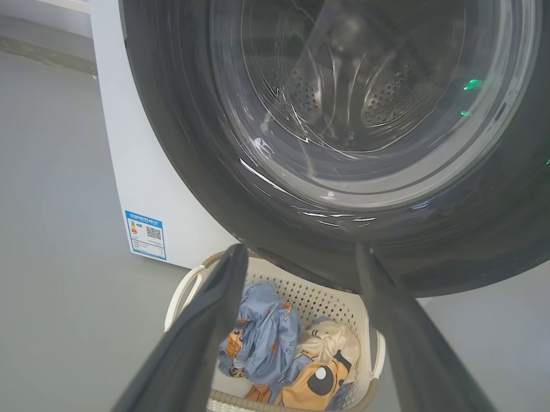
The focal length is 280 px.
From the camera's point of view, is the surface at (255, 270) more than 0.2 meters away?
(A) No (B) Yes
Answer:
(B)
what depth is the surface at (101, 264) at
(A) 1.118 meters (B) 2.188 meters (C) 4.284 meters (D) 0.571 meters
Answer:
(D)
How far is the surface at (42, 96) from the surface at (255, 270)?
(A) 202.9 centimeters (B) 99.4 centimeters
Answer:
(B)
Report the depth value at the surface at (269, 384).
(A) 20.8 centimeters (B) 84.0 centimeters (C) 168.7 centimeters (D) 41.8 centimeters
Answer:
(D)
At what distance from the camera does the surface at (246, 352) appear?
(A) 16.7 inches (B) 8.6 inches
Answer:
(A)
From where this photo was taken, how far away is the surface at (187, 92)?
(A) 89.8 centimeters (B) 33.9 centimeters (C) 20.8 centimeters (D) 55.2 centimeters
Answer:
(B)
